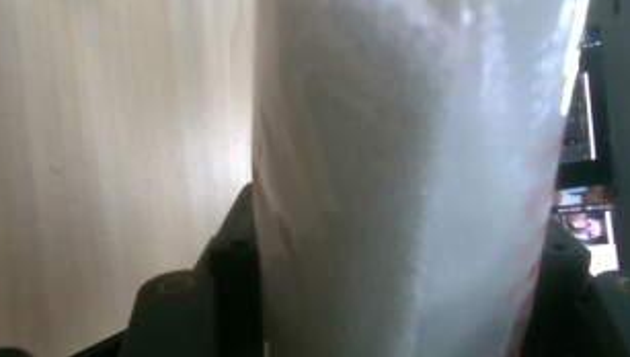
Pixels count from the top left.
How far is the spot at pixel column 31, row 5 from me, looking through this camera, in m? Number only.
0.151

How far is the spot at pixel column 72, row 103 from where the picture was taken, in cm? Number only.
16.0

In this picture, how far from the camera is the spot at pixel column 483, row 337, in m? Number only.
0.067

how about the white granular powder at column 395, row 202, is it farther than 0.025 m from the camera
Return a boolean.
true

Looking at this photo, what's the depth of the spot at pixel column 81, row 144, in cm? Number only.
16.1

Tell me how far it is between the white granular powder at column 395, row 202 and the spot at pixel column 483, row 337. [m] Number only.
0.027

